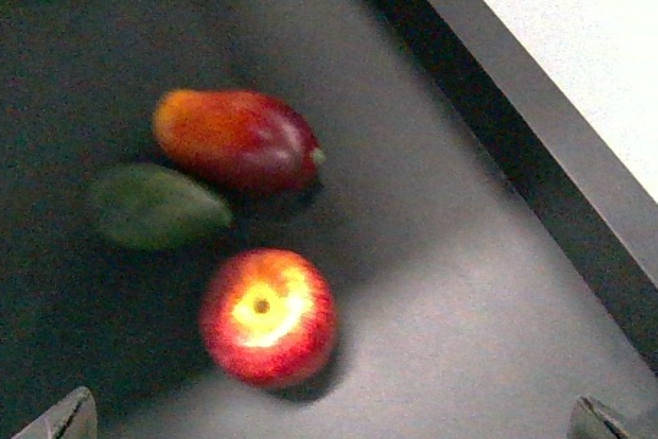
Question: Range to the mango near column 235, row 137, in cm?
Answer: 35.1 centimetres, roughly.

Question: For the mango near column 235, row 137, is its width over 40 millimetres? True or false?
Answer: true

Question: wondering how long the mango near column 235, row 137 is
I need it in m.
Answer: Somewhere around 0.108 metres.

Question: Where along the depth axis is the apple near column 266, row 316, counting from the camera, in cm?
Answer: 30.9 centimetres.

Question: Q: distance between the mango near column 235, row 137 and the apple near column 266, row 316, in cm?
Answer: They're about 11.6 centimetres apart.

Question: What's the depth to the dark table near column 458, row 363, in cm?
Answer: Roughly 33.4 centimetres.

